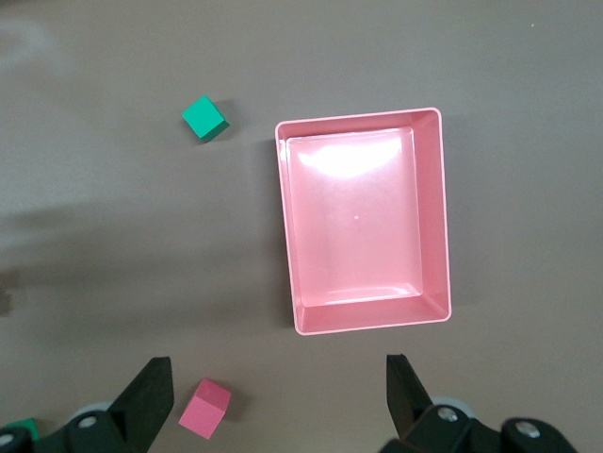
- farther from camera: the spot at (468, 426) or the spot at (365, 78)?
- The spot at (365, 78)
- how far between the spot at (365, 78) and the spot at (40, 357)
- 0.769 metres
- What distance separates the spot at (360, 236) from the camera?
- 0.640 metres
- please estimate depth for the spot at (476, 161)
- 0.626 metres
